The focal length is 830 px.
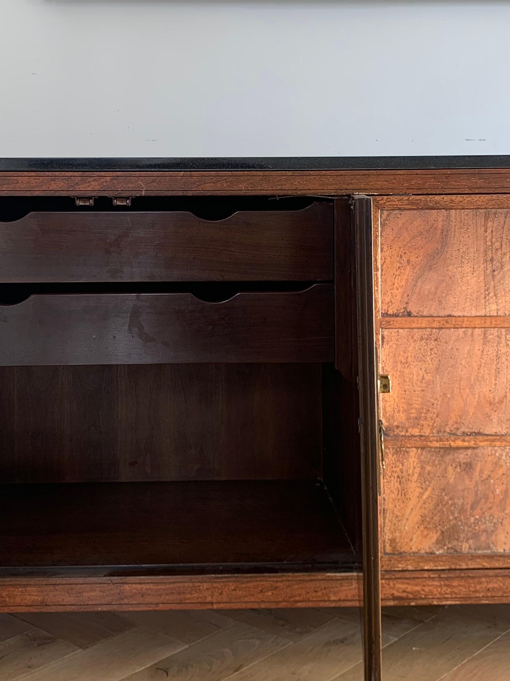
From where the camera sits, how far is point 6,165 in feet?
3.69

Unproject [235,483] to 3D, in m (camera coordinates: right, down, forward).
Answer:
(-0.04, 0.27, 1.67)

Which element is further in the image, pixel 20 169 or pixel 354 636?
pixel 354 636

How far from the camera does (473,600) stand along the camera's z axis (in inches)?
50.5

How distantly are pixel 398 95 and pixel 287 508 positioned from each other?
0.83m

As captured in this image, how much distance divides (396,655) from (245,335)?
0.55 m

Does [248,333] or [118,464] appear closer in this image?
[248,333]

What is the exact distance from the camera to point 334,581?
49.4 inches

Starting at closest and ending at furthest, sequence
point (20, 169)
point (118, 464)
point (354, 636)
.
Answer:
point (20, 169) < point (354, 636) < point (118, 464)

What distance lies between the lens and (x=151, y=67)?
163cm

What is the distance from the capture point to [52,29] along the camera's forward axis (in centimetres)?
160

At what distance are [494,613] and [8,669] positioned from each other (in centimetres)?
80

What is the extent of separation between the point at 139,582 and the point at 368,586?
330 mm

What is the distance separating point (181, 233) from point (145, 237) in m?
0.05

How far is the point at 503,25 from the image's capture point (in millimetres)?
1653

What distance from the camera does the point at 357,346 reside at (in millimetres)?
1151

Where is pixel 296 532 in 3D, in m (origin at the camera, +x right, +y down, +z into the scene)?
(0.07, 0.30, 1.41)

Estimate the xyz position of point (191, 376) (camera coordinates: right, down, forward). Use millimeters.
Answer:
(-127, 68, 1672)

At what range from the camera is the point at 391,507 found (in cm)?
126

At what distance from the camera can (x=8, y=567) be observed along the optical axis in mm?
1266

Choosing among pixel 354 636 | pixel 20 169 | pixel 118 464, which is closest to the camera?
pixel 20 169

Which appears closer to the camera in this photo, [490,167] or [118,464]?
[490,167]

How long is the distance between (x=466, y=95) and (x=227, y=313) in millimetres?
783
